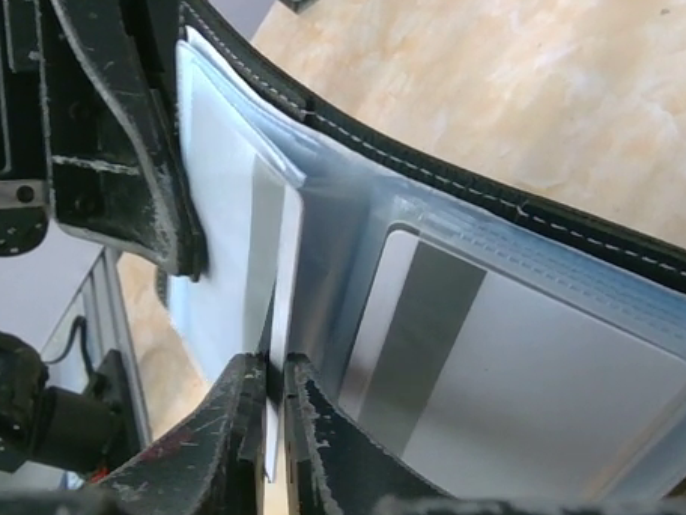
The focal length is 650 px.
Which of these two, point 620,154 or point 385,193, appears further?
point 620,154

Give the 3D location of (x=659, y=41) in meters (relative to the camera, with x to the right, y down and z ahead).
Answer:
(0.134, -0.092, 0.289)

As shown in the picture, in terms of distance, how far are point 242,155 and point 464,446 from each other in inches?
3.16

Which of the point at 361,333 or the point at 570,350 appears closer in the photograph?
the point at 570,350

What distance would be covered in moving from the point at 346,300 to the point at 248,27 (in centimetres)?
63.2

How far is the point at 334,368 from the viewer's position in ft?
0.495

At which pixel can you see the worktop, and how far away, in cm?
[629,60], 29.7 cm

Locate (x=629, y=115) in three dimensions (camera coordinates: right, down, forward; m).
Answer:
(0.120, -0.060, 0.284)

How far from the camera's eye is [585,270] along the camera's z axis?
11.2 cm

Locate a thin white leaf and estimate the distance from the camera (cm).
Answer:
(277,265), 13.7 cm

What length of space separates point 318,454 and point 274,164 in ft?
0.212

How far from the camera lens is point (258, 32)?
2.215 feet

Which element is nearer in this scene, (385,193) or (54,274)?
(385,193)

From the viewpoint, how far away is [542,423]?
13.1 centimetres

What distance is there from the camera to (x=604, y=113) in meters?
0.296

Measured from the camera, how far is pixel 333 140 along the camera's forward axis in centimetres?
12.5

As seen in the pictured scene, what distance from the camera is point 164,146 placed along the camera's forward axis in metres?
0.170

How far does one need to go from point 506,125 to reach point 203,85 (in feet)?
0.736

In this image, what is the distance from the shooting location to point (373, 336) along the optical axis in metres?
0.142
